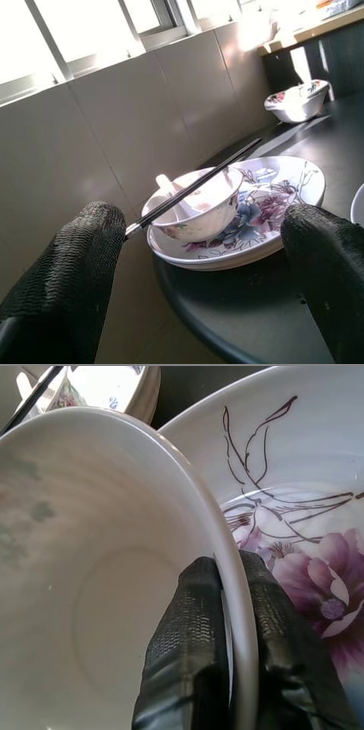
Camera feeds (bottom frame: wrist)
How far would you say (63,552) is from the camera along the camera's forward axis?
0.131m

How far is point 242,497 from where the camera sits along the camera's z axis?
13.5 centimetres

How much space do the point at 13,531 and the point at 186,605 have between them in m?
0.090

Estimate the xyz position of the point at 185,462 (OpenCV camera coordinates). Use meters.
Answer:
(0.001, -0.019, 0.069)

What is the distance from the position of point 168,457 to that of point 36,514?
0.244ft

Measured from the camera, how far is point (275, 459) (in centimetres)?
12.9

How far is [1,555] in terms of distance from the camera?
126 mm

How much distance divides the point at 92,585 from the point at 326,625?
9.3 cm

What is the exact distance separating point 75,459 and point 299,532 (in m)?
0.085

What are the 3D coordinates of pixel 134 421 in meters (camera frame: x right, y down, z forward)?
(-0.011, -0.031, 0.074)

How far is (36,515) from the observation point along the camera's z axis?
0.403ft

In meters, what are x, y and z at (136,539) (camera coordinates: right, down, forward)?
(-0.018, -0.004, 0.124)

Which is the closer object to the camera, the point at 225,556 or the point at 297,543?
the point at 225,556

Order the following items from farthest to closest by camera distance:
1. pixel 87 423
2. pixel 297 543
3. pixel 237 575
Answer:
pixel 297 543
pixel 87 423
pixel 237 575

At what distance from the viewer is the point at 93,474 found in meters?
0.108

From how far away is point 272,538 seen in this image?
4.83 inches

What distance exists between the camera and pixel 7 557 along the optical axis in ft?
0.417

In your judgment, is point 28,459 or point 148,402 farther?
point 148,402

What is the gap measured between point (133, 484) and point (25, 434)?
3.5cm

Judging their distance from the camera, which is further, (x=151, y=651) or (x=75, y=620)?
(x=75, y=620)

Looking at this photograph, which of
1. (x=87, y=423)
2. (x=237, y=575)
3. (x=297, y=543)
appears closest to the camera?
(x=237, y=575)

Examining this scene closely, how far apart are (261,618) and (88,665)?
0.098 meters

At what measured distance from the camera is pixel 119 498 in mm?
116
